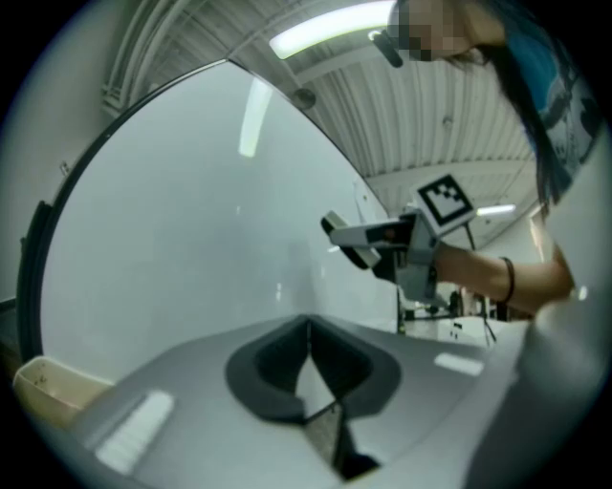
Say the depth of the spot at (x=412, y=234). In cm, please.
14.2 cm
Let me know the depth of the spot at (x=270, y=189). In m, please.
0.258 m
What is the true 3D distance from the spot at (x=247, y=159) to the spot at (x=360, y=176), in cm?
65.6 cm
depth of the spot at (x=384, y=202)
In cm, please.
262.1 cm
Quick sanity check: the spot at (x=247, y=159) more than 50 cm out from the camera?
No
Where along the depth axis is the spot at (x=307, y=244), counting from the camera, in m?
0.300 m
